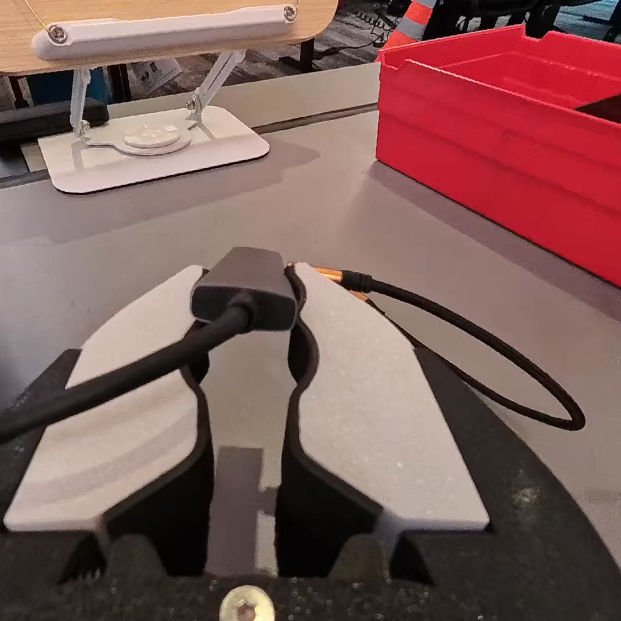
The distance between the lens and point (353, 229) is 0.380m.
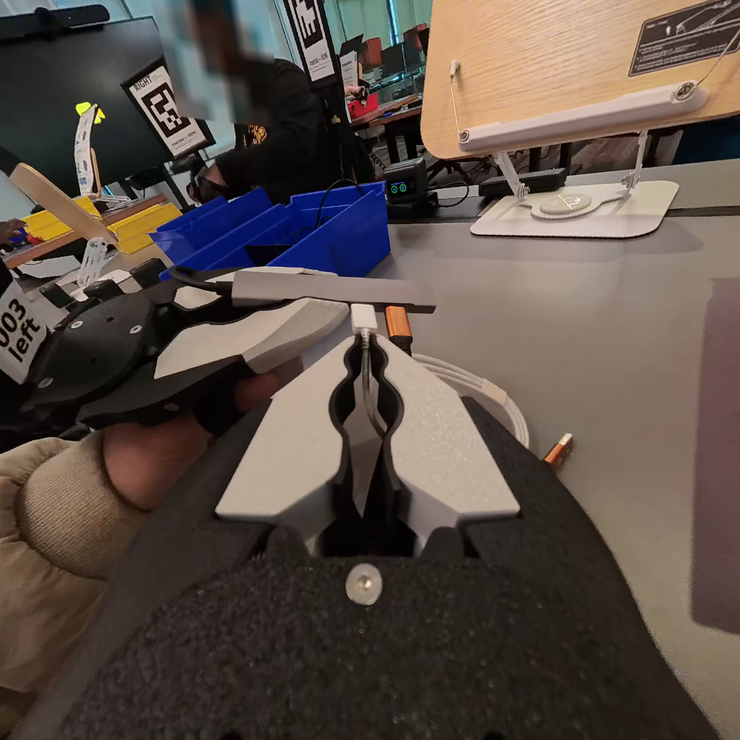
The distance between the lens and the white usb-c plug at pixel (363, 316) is 0.153m.
